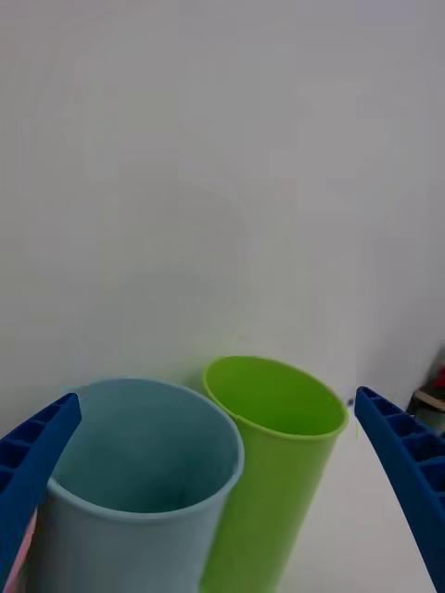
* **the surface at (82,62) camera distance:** 25.6 cm
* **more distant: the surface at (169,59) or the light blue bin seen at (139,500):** the light blue bin seen at (139,500)
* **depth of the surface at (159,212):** 34.1 cm
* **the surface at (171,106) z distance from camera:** 31.3 cm
